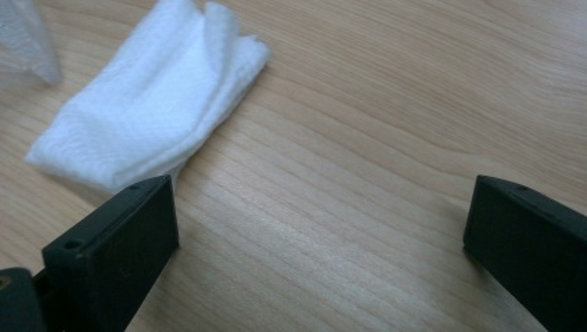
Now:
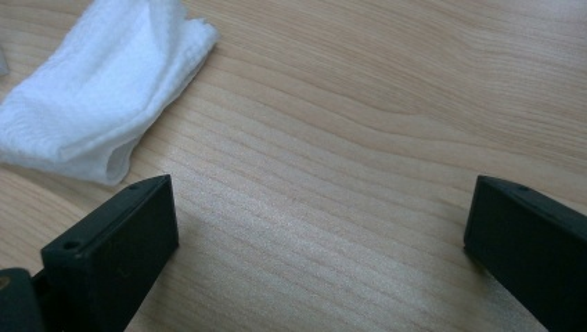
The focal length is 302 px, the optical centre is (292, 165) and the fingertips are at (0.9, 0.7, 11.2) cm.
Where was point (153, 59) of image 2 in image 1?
[205, 78]
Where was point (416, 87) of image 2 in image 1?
[476, 124]
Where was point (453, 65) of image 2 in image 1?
[518, 101]
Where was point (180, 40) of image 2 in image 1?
[233, 59]
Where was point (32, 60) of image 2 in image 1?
[84, 68]
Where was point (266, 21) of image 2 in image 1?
[319, 41]
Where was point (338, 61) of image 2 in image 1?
[393, 89]
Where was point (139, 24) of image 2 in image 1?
[191, 38]
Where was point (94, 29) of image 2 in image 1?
[149, 43]
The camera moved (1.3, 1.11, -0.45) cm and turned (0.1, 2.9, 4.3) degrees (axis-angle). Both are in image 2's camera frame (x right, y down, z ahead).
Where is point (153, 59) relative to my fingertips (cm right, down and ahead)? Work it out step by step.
Same point in image 1: (205, 78)
Lens distortion: small
With the camera's turn undone = (205, 78) rotated by (-0.1, -2.9, -4.3) degrees = (182, 85)
Parallax in x = 182 - 153 = 29 px
Pixels from centre = 182 - 292 = -110 px
Depth = (focal length × move right - pixels from centre × move ahead) / parallax = (302 × 1.3 - (-110) × (-0.45)) / 29 = (392.6 - 49.5) / 29 = 343.1 / 29 = 11.8 cm
Right of the camera = (x - centre x) × depth / focal length = (153 - 292) × 11.8 / 302 = -5.4 cm
Down from the camera = (y - centre y) × depth / focal length = (59 - 165) × 11.8 / 302 = -4.1 cm
From the fingertips = (right, down, depth) - fingertips = (-5.4, -4.1, 11.8) - (0.9, 0.7, 11.2) = (-6.3, -4.8, 0.6) cm
Would the fingertips close on that exact spot? no
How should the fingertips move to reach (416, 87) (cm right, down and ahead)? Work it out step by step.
Same point in image 1: (476, 124)
Lens distortion: small
With the camera's turn undone = (476, 124) rotated by (-0.1, -2.9, -4.3) degrees = (452, 113)
Parallax in x = 452 - 416 = 36 px
Pixels from centre = 452 - 292 = 160 px
Depth = (focal length × move right - pixels from centre × move ahead) / parallax = (302 × 1.3 - 160 × (-0.45)) / 36 = (392.6 - (-72)) / 36 = 464.6 / 36 = 12.9 cm
Right of the camera = (x - centre x) × depth / focal length = (416 - 292) × 12.9 / 302 = 5.3 cm
Down from the camera = (y - centre y) × depth / focal length = (87 - 165) × 12.9 / 302 = -3.3 cm
From the fingertips = (right, down, depth) - fingertips = (5.3, -3.3, 12.9) - (0.9, 0.7, 11.2) = (4.4, -4.0, 1.7) cm
Would the fingertips close on that exact spot? no
